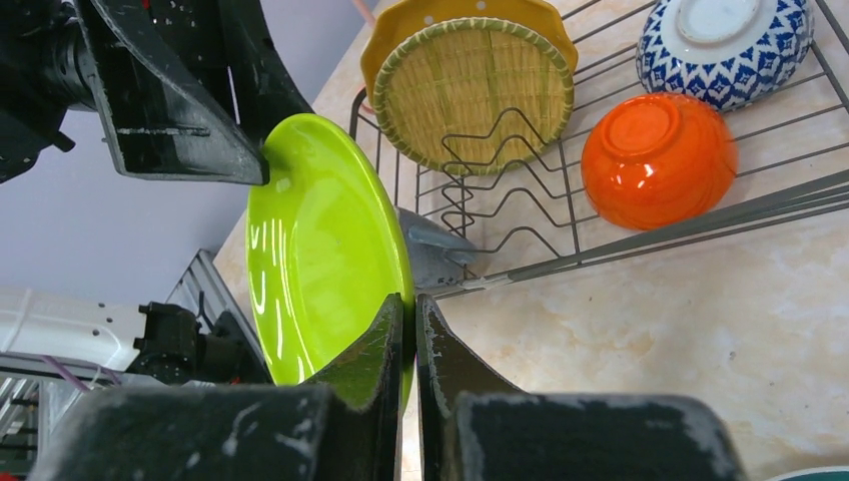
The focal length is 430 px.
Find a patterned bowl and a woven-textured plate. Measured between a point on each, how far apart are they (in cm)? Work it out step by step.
Patterned bowl: at (720, 47), depth ≈ 29.9 cm
Woven-textured plate: at (476, 67), depth ≈ 36.6 cm
Difference across the image ≈ 16.4 cm
Depth difference = 36.6 - 29.9 = 6.7 cm
Straight-line distance = √(difference across the image² + depth difference²) = √(16.4² + 6.7²) = 17.7 cm
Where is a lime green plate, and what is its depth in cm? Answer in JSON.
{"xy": [328, 263], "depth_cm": 20.1}
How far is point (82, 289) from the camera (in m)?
0.741
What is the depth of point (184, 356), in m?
0.526
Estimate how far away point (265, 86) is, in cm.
24.1
